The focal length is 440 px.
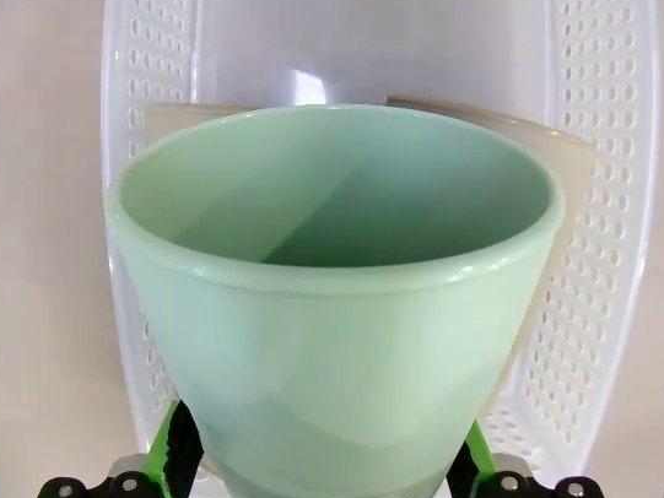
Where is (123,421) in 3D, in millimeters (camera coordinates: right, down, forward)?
(-132, 108, 246)

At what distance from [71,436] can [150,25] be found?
0.845 feet

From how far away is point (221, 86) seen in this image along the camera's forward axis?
0.215 m

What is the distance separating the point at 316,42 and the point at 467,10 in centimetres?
8.4

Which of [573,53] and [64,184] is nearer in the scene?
[573,53]

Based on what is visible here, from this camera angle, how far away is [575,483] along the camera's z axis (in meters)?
0.083

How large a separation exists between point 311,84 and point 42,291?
0.648 ft

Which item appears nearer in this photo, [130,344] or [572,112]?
[130,344]

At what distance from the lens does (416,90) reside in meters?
0.218

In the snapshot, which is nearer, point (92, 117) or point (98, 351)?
point (92, 117)

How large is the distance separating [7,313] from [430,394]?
0.909 ft

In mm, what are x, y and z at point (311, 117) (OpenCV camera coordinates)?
(-5, -36, 117)

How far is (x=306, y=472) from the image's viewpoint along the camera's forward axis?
80 mm

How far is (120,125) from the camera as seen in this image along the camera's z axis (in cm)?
14.4

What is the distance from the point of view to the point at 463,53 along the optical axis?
0.215 m

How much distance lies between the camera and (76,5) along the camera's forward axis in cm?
20.2

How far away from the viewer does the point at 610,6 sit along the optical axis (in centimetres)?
15.5

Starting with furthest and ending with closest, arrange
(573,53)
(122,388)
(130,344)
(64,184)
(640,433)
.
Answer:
(640,433) → (122,388) → (64,184) → (573,53) → (130,344)

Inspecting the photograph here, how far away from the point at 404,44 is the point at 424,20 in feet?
0.061

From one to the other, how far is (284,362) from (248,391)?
0.037ft

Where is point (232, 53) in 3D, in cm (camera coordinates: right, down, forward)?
(-5.0, -10.2, 21.2)

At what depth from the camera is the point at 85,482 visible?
0.254 m

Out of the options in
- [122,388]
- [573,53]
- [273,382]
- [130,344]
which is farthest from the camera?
[122,388]
